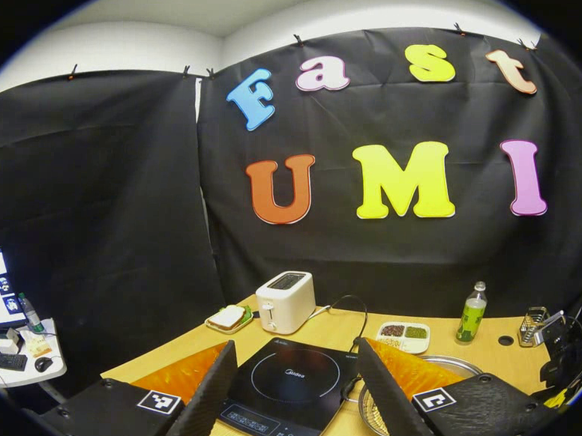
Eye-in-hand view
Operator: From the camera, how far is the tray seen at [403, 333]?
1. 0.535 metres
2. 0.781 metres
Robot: 1.
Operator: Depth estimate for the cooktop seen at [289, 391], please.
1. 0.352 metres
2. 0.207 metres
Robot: 1.
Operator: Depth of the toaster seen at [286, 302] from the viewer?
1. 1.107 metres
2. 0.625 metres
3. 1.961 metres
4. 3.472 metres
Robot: 2.
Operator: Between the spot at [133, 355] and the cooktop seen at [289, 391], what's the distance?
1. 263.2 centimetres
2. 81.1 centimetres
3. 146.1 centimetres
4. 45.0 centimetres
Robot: 2.
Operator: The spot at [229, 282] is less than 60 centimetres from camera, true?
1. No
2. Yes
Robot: 1.
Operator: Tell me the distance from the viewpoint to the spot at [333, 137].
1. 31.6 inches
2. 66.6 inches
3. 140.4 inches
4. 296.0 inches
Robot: 1.
